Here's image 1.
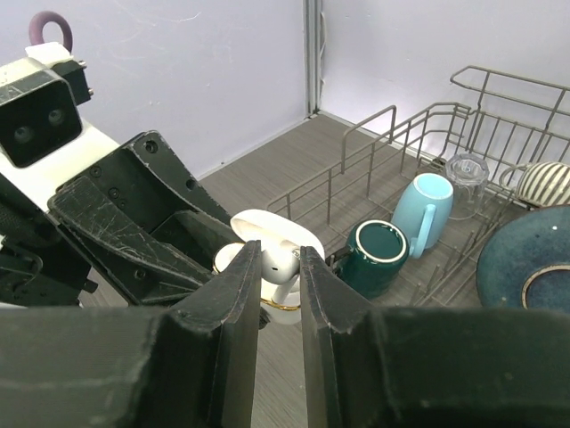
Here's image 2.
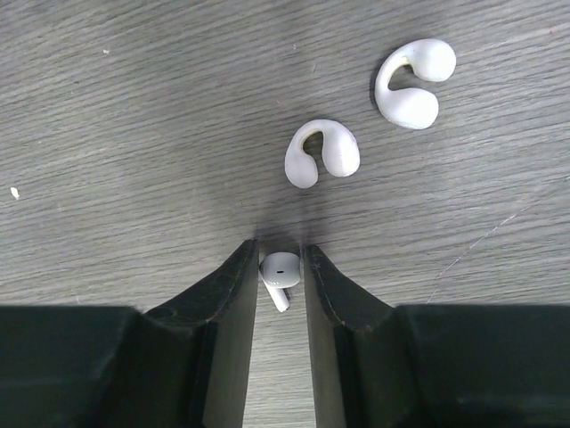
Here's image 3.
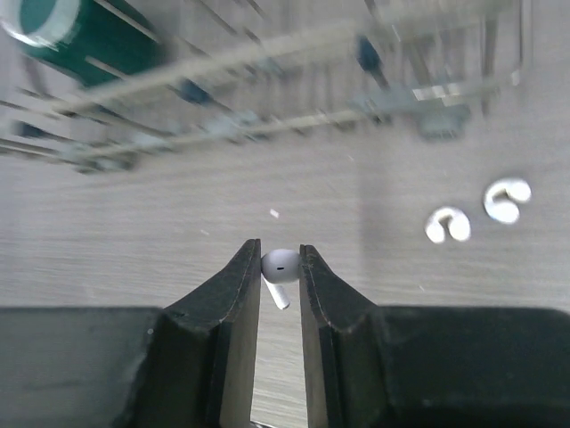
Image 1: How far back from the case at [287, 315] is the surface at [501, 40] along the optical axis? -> 40.9 cm
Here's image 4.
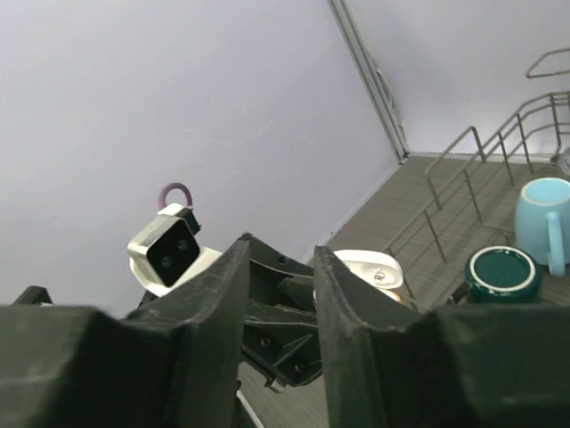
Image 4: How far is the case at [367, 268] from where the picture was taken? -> 20.5 cm
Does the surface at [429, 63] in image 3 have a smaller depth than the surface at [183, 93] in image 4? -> Yes
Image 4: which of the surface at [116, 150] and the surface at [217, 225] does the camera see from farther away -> The surface at [217, 225]
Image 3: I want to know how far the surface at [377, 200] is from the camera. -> 26.5 cm
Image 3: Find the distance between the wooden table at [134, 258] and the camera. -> 38.8 cm
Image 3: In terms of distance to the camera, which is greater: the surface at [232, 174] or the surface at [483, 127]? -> The surface at [232, 174]
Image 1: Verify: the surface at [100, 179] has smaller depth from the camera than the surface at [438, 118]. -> Yes
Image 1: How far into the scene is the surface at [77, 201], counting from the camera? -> 17.4 cm
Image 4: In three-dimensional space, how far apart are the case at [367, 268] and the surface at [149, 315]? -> 15.3 cm
